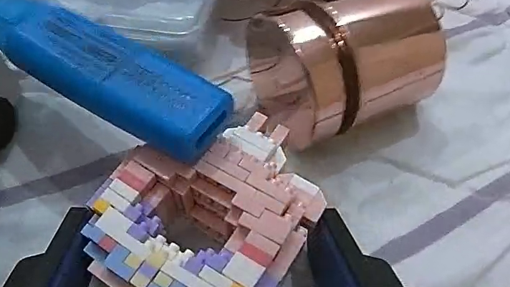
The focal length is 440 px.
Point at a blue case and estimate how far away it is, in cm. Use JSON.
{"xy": [112, 71], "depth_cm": 11.2}
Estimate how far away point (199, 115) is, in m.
0.104
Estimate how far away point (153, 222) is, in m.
0.107
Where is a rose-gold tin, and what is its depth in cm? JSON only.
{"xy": [352, 64], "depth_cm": 12.2}
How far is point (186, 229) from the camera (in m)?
0.128
